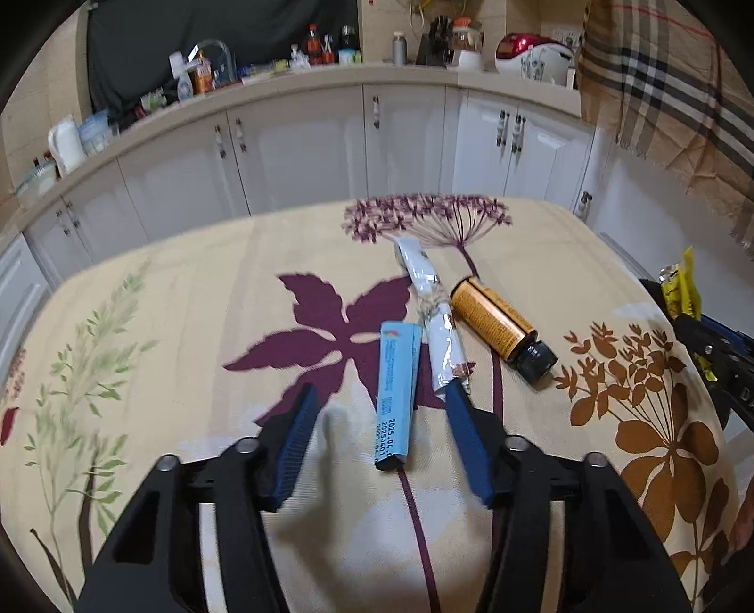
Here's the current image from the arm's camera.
Question: To reach where the floral cloth at pixel (189, 307) sits, must the blue packet move closer to the camera or farther from the camera? Answer in JSON.
Answer: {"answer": "farther"}

Question: The gripper's maximum opening is 3 cm. Is the blue packet narrow enough to go between the fingers? Answer in JSON.
Answer: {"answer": true}

Question: For the blue packet, the stationary target, which direction must the floral cloth at pixel (189, 307) be moved horizontally in the image? Answer in JSON.
Answer: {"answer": "right"}

Question: In the picture, is the floral cloth at pixel (189, 307) further left or further right than the amber bottle? Answer in JSON.
Answer: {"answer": "left"}

Question: Direction check: does moving the white wrapper to the floral cloth at pixel (189, 307) mean going left or right in the image? Answer in JSON.
Answer: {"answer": "left"}

